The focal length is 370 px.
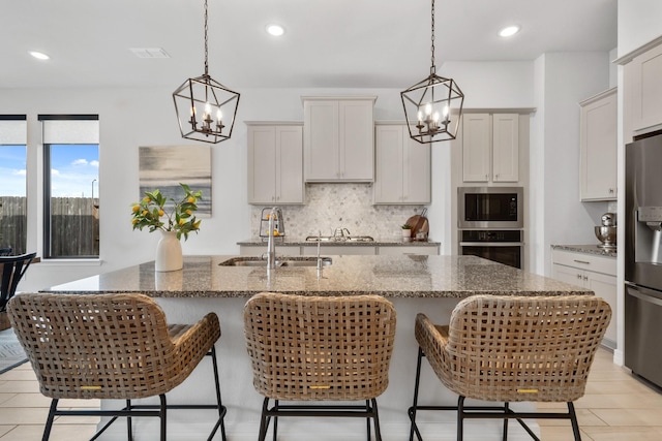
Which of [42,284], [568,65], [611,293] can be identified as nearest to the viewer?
[611,293]

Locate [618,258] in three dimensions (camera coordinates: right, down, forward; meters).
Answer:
(2.27, 0.30, 2.89)

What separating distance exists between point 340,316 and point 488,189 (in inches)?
133

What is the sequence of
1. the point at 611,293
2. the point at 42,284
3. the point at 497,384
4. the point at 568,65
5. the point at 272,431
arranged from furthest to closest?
the point at 42,284 > the point at 568,65 > the point at 611,293 > the point at 272,431 > the point at 497,384

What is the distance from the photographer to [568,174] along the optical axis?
12.6ft

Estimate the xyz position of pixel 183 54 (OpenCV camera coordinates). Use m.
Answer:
(-1.54, -1.74, 3.82)

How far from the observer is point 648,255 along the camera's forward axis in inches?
102

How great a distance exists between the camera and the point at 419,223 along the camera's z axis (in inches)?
183

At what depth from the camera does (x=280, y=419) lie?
196cm

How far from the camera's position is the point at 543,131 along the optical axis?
151 inches

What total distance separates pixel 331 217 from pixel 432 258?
2.42 meters

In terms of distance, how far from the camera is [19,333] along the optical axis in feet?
4.29

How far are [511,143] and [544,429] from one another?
2945 mm

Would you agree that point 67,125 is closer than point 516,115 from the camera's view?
No

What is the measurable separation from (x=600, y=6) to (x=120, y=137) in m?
5.32

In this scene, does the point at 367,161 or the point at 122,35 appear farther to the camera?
the point at 367,161

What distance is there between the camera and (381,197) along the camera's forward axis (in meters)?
4.54

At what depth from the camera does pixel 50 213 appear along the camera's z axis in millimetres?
4930

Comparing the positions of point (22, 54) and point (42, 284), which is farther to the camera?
point (42, 284)

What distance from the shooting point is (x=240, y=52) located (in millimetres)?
3750

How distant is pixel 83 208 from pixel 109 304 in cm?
460

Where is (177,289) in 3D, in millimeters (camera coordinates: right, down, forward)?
(-659, 297, 1570)

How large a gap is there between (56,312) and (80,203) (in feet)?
14.8
